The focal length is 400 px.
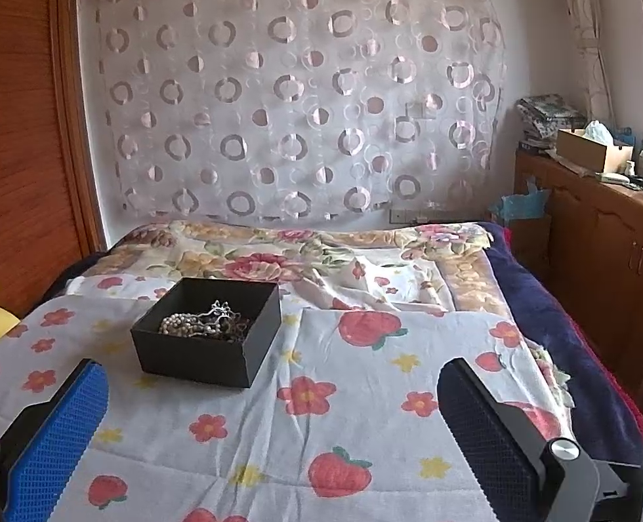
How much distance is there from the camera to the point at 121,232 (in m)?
2.314

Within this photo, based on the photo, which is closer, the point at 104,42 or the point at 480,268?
the point at 480,268

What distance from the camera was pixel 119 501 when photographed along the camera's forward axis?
244 millimetres

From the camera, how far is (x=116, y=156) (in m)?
2.122

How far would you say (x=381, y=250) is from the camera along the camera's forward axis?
1382 millimetres

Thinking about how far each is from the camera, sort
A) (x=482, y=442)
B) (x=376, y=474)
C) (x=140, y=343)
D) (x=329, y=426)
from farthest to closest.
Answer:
(x=140, y=343)
(x=329, y=426)
(x=376, y=474)
(x=482, y=442)

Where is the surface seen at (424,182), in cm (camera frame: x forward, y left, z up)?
(215.7, -57.2, 42.6)

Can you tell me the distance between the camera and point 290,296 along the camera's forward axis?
3.589 feet

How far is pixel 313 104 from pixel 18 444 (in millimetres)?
2141

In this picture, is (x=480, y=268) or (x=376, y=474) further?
(x=480, y=268)

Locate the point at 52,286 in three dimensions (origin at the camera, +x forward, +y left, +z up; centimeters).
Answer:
(110.4, 86.7, -9.1)

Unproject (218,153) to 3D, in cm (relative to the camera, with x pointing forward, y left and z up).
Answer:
(213.0, 56.0, 59.4)

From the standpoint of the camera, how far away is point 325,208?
2.251m

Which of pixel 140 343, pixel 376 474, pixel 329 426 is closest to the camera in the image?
pixel 376 474

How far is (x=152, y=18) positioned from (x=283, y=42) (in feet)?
2.505

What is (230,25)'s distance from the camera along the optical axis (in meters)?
1.844

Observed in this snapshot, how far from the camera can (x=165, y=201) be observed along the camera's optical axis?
7.348ft

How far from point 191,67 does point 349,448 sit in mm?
2141

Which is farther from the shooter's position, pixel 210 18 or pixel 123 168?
pixel 123 168

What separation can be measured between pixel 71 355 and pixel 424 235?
1.245 m

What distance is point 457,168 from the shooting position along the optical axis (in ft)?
6.913

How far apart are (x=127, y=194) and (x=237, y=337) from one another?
213.4cm

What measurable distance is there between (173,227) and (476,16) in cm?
188.7
